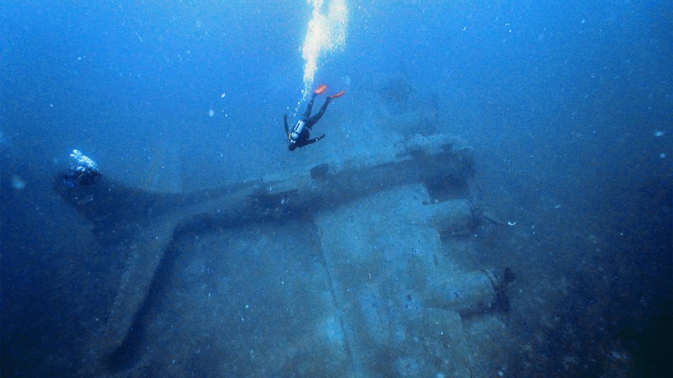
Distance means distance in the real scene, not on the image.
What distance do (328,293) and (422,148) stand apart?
4.15 meters

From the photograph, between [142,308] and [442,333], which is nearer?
[442,333]

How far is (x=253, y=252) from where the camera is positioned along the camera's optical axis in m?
6.28

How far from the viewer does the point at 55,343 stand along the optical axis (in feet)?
15.7

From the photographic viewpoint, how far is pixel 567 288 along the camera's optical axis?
208 inches

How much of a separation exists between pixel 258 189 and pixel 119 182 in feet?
10.9

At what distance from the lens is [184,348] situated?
4.97 metres

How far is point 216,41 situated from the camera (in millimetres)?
23562

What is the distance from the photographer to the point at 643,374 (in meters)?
3.95

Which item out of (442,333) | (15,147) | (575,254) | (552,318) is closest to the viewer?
(442,333)

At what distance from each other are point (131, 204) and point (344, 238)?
17.0 feet

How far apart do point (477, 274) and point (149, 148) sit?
15090mm

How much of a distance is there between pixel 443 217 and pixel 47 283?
914cm

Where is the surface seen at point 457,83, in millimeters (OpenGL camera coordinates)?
(7514, 6569, -15641)

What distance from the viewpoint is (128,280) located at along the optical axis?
514 centimetres

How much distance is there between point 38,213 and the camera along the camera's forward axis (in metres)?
7.34

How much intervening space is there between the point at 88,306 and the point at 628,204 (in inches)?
524

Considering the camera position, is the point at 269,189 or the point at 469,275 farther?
the point at 269,189

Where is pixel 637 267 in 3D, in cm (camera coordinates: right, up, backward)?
(636, -166, -533)

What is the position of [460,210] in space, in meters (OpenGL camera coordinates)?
(2.86, -0.49, -5.82)

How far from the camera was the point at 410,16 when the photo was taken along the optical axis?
29469mm

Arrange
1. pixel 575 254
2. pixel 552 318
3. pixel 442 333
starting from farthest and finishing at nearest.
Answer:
1. pixel 575 254
2. pixel 552 318
3. pixel 442 333

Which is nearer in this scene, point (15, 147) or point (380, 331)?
point (380, 331)
